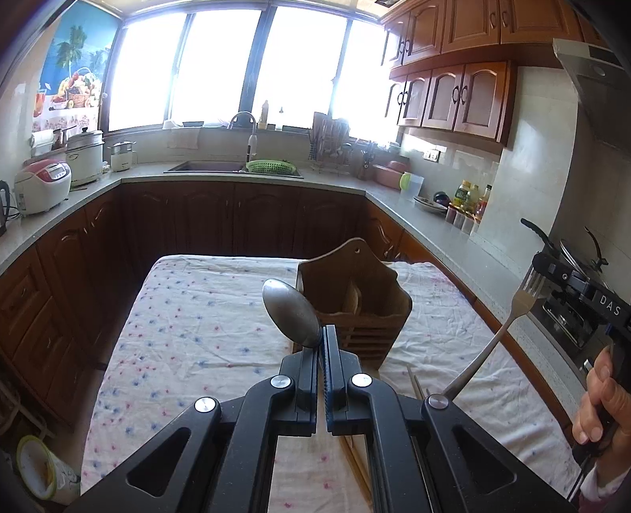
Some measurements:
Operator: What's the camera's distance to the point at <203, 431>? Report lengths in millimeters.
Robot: 52
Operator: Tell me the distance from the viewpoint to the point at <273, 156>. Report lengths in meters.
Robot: 1.616
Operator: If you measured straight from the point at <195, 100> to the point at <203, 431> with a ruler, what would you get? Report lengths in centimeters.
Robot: 212.6
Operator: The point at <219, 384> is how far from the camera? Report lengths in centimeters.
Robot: 27.9
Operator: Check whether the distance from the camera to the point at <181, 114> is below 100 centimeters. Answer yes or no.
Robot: No
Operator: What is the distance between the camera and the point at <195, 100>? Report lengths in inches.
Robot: 57.9
